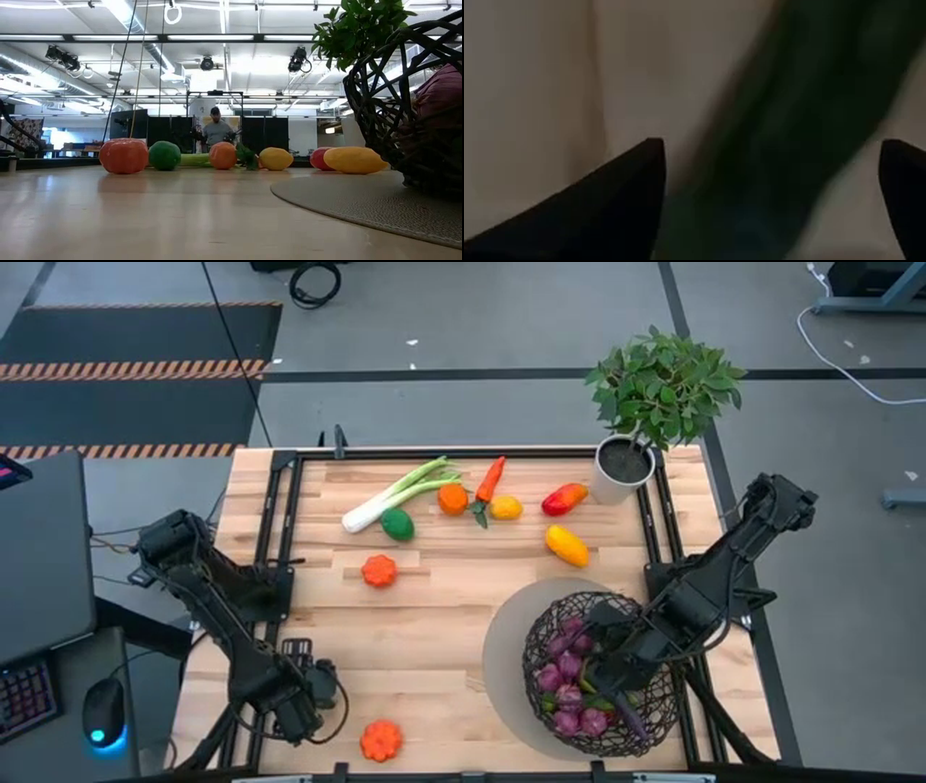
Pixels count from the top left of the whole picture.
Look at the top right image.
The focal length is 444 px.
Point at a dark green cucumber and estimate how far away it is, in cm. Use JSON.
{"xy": [845, 69], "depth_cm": 12.6}
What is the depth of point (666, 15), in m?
0.12
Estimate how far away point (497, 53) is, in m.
0.13
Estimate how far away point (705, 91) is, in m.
0.14
